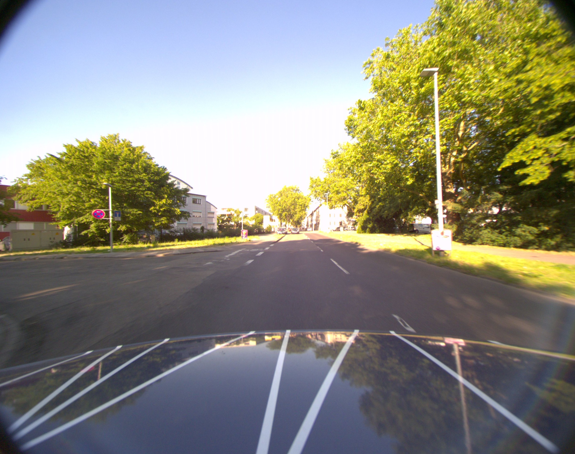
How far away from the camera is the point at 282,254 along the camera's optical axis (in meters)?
12.0

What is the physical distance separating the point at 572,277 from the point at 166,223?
82.5ft

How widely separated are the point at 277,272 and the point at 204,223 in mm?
51527

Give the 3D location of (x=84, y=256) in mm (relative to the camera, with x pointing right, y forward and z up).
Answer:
(-12950, 12785, -1700)

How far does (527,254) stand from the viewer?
386 inches

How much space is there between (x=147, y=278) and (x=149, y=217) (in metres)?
16.0

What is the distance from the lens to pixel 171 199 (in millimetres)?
21680

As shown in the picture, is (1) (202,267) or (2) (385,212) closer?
(1) (202,267)

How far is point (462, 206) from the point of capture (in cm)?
1517

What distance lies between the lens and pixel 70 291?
19.6ft

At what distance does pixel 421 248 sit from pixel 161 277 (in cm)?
1362

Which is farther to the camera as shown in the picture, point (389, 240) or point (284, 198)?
point (284, 198)

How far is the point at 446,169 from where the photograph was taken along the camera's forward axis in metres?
19.7

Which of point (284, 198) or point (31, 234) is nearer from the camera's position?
point (31, 234)

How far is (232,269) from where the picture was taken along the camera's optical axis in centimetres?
847

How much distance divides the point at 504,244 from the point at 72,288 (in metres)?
20.2

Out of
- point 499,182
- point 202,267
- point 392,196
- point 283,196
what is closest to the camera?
point 202,267

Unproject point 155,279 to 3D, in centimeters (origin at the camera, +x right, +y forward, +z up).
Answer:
(-470, 715, -177)

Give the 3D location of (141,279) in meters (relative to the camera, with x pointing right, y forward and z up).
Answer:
(-5.18, 7.11, -1.76)

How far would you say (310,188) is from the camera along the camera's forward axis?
46.7m

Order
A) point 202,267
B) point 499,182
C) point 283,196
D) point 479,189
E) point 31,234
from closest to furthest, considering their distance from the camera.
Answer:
1. point 202,267
2. point 479,189
3. point 499,182
4. point 31,234
5. point 283,196

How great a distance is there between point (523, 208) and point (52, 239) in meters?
37.4

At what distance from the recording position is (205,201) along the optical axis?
178 feet
